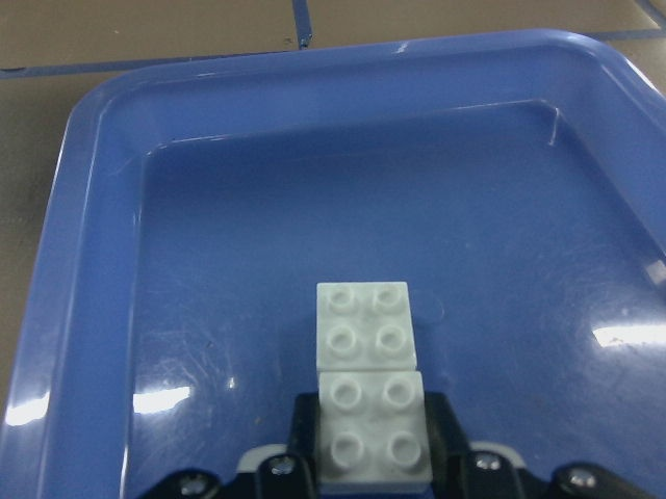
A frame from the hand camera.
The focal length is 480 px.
camera to the spot at pixel (375, 276) distance pls
A rough figure will do. Don't use digits.
Answer: eight inches
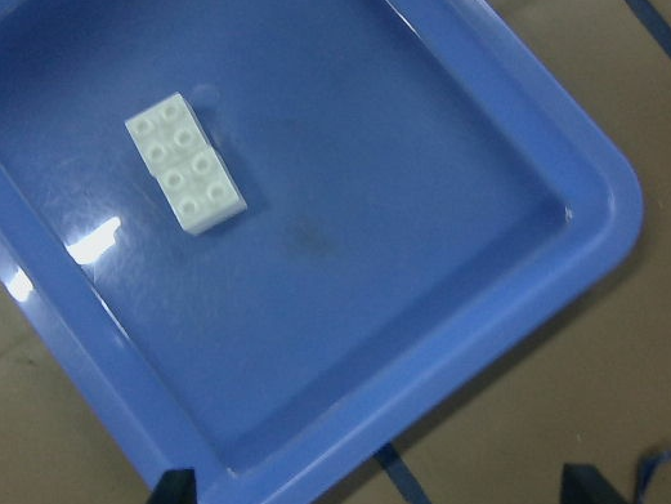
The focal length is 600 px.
camera to the spot at pixel (426, 258) distance pls
A rough figure will do. Don't use digits.
Answer: twelve inches
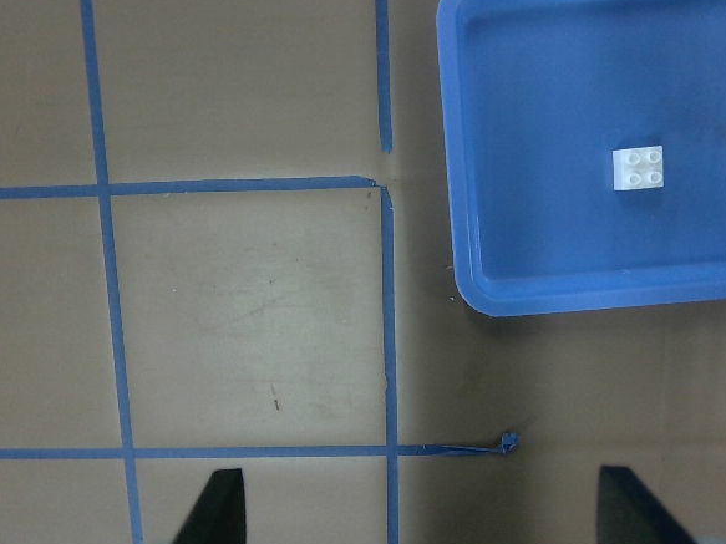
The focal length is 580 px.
camera to the spot at pixel (461, 517) distance pls
A rough figure will do. Don't use digits.
Answer: twenty-one inches
